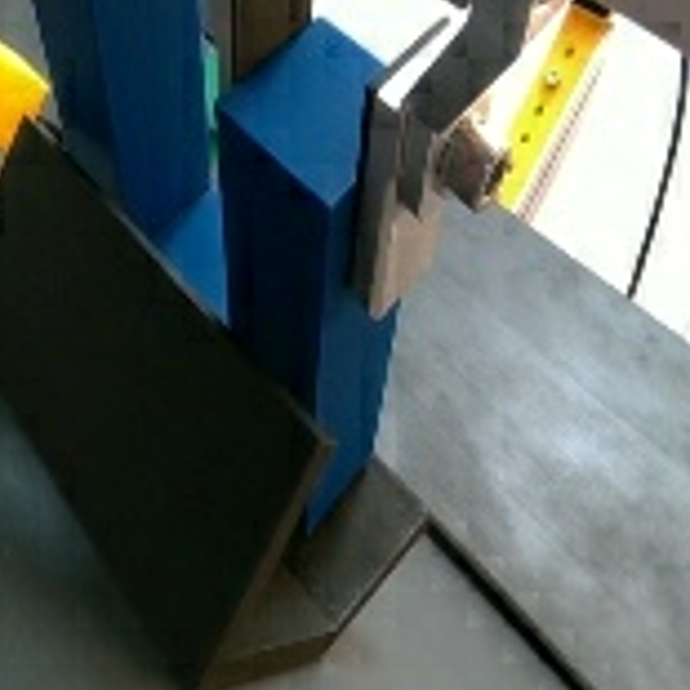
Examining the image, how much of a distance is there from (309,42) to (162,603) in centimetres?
9.3

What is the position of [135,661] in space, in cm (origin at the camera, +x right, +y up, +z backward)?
(-4.2, -4.7, -13.5)

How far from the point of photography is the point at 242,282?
5.87 inches

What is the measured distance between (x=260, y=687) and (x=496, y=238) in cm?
36.5

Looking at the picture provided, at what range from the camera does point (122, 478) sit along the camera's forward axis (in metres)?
0.15

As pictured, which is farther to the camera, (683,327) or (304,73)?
(683,327)

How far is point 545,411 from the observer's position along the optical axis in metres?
0.40

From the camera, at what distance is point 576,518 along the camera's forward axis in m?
0.37

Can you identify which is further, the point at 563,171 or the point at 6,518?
the point at 563,171

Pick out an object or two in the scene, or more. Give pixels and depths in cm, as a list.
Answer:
- black fixture (122,398): 15.7 cm

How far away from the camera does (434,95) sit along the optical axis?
111 mm

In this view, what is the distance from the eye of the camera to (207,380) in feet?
0.48

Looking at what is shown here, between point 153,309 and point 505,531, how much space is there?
0.25m

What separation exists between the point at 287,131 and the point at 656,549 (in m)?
0.30

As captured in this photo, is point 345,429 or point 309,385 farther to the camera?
point 345,429

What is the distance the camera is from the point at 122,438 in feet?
0.51

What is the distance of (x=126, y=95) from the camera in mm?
164

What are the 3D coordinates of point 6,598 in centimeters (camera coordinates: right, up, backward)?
(-6.2, -3.5, -12.3)
